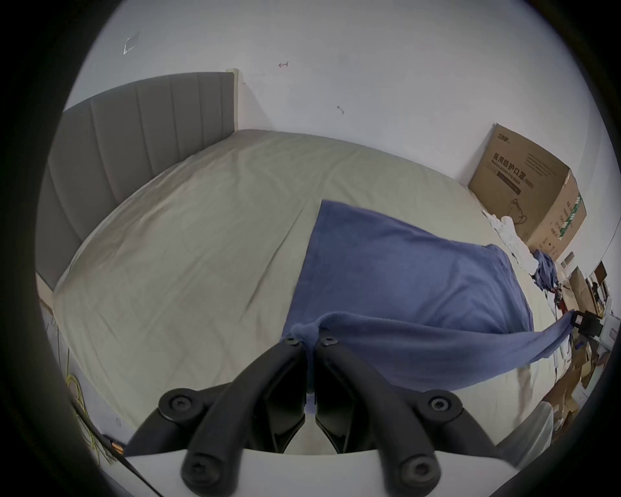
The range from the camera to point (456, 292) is 28 cm.
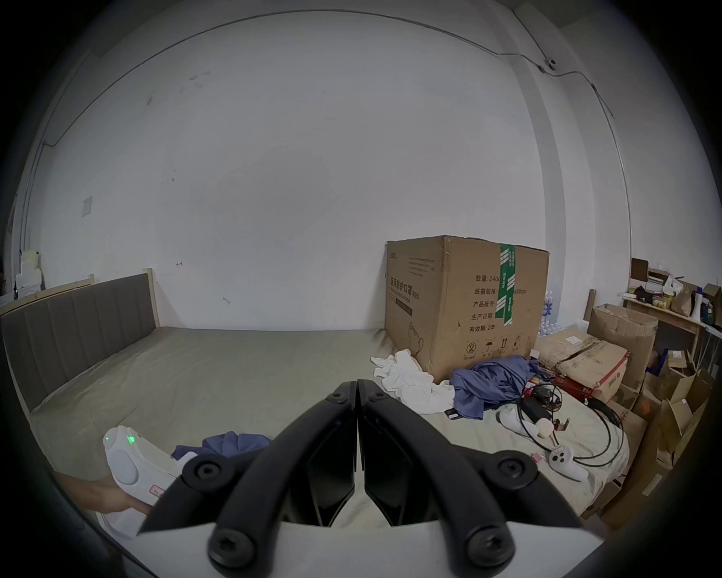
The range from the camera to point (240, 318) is 110 cm.
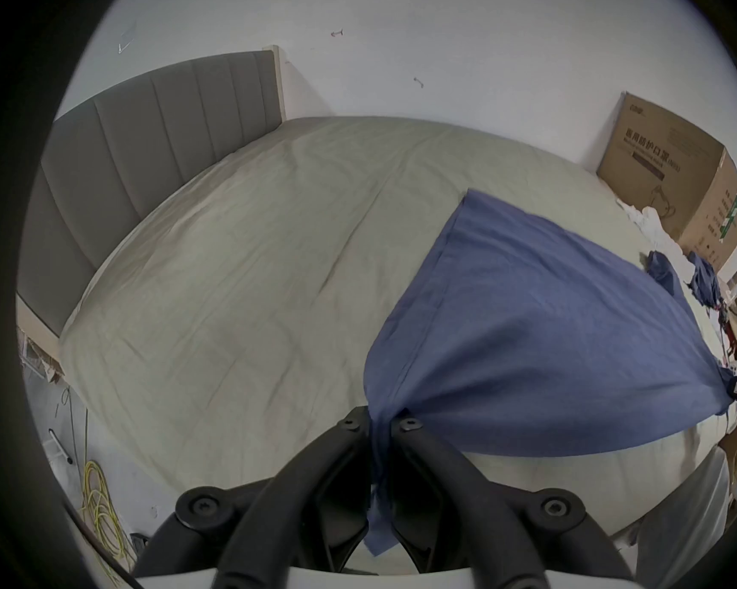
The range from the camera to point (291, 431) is 15 cm.
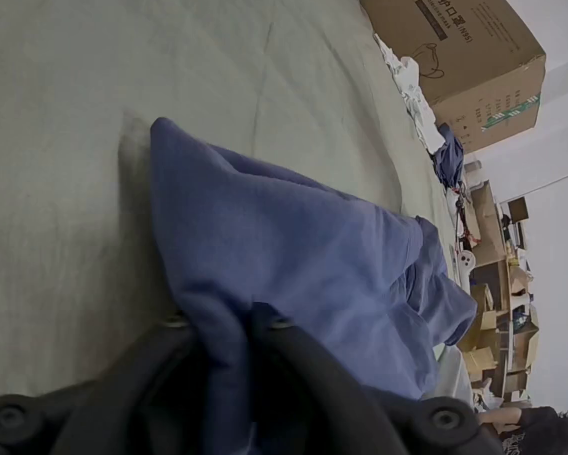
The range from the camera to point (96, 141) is 8 cm.
